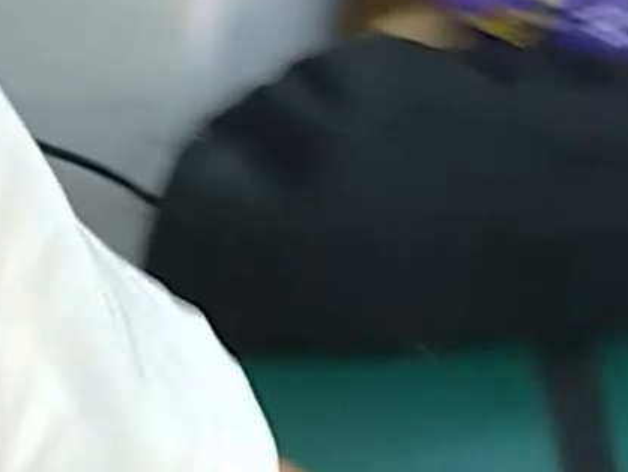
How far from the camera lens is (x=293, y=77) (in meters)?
0.398

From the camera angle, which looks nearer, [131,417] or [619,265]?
[131,417]

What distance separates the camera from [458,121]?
1.286 feet

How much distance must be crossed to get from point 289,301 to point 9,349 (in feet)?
0.764

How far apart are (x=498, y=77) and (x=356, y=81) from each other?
61 mm

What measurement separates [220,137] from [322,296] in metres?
0.086

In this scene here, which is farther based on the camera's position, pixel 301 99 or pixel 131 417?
pixel 301 99

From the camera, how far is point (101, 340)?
22.8 centimetres

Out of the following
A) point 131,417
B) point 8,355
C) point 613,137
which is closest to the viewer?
point 8,355

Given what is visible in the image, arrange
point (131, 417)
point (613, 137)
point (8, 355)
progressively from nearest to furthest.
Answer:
point (8, 355)
point (131, 417)
point (613, 137)

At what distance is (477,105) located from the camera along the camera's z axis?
39.3 cm

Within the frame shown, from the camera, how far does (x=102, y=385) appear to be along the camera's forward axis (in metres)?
0.228

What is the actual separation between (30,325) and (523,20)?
0.919ft

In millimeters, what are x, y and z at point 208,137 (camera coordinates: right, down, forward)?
(-46, -42, 408)

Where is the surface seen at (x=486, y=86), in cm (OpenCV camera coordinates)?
(7.3, -6.3, 39.6)

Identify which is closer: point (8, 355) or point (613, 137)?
point (8, 355)

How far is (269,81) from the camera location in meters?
0.400

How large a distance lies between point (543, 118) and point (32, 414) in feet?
0.826

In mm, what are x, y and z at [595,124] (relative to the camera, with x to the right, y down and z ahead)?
(116, -46, 384)

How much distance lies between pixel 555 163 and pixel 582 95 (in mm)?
31

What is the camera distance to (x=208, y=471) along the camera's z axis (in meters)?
0.254

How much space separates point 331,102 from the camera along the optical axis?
0.397 m

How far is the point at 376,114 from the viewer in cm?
39.6
